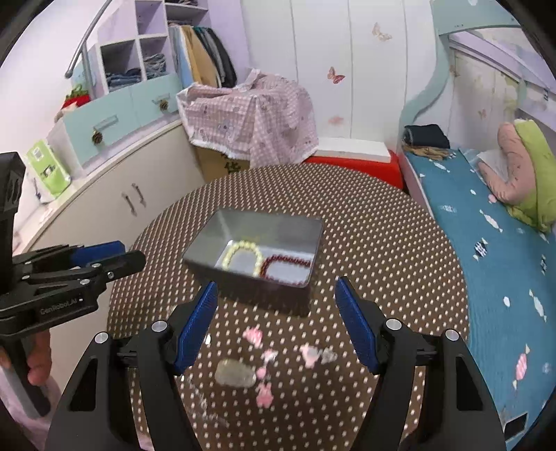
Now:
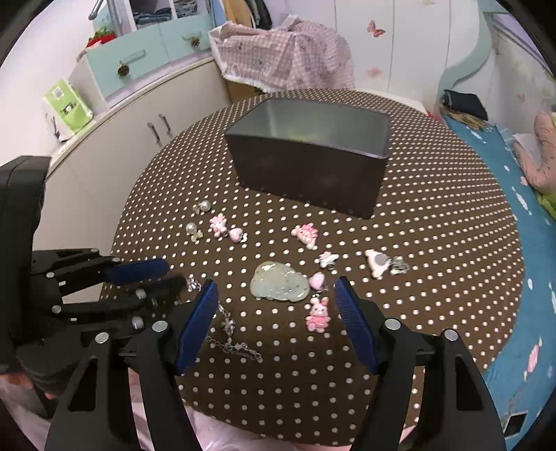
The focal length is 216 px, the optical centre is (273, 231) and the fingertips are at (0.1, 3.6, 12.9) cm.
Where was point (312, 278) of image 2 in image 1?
[258, 370]
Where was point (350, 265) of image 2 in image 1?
[288, 358]
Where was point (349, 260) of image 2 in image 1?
[287, 355]
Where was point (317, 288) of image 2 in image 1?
[262, 378]
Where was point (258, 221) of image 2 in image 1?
[217, 324]
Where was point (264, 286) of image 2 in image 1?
[225, 377]
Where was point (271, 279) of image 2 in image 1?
[229, 372]
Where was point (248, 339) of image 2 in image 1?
[218, 411]
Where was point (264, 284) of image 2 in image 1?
[224, 375]
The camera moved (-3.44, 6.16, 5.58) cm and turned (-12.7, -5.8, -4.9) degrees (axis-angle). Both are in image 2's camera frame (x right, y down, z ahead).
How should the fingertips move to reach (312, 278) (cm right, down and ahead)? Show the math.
In image 1: (258, 370)
Lens distortion: too large to triangulate
Depth by eye ≈ 15.4 cm
Right of the camera ≈ 2.9 cm
Down from the camera ≈ 3.5 cm
From the fingertips = (right, down, depth) - fingertips = (2.9, 3.5, 15.4) - (0.1, 3.6, 12.9) = (2.8, -0.1, 2.5) cm
Between the fingers? no
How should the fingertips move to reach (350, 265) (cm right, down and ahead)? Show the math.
In image 1: (288, 358)
Lens distortion: too large to triangulate
Depth by eye ≈ 16.4 cm
Right of the camera ≈ 6.1 cm
Down from the camera ≈ 2.8 cm
From the fingertips = (right, down, depth) - fingertips = (6.1, 2.8, 16.4) - (0.1, 3.6, 12.9) = (6.0, -0.8, 3.5) cm
Between the fingers? no
